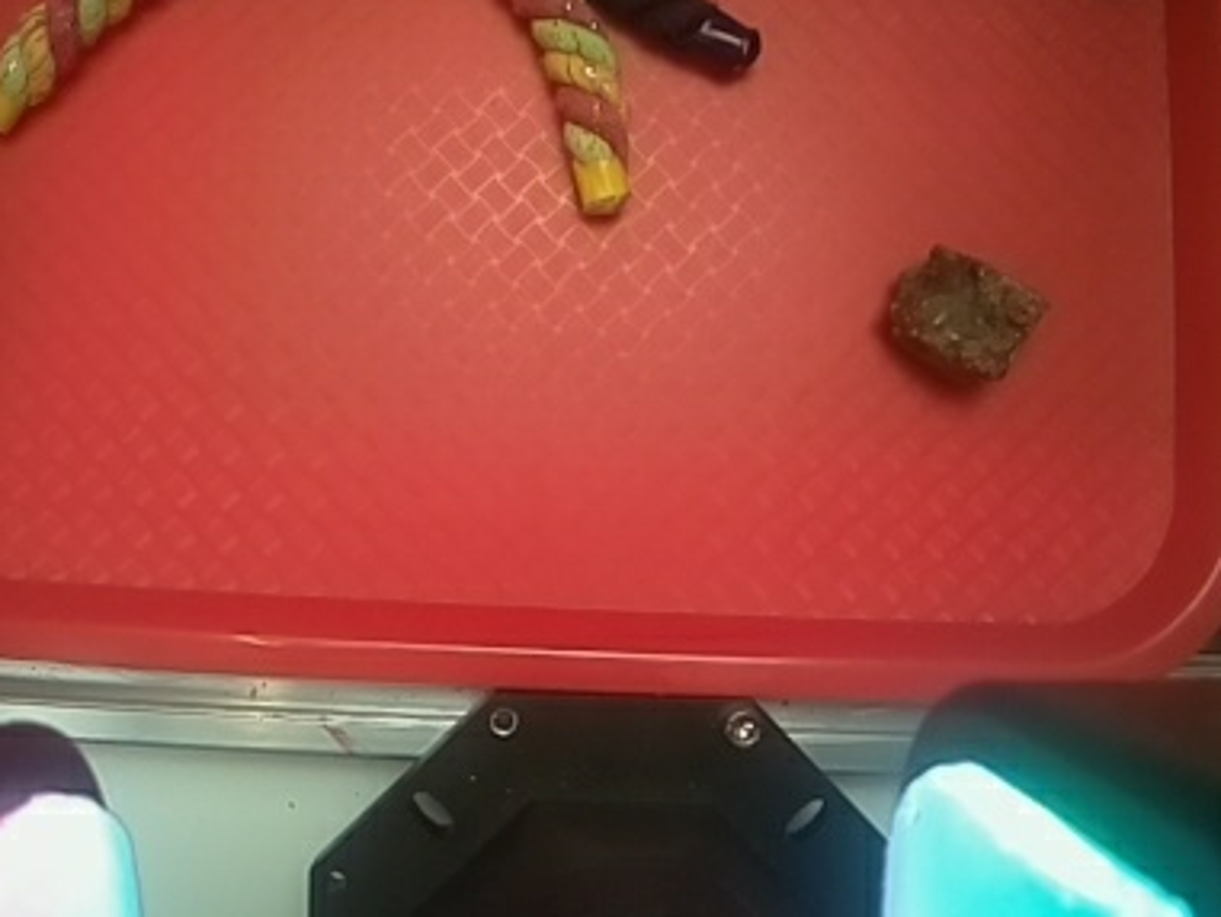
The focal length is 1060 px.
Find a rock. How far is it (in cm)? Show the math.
Pixel: (969, 315)
Edges: (897, 283), (1018, 349)
Apparent size = sqrt((1018 - 897)^2 + (349 - 283)^2) = 138 px
Actual size: about 3.4 cm
Depth = focal length * actual size / apparent size = 1060 * 3.4 / 138 = 26.1 cm
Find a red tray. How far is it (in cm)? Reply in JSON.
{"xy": [469, 572], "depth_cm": 28.1}
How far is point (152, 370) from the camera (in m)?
0.288
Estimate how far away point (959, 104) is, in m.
0.281
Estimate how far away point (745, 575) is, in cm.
27.6
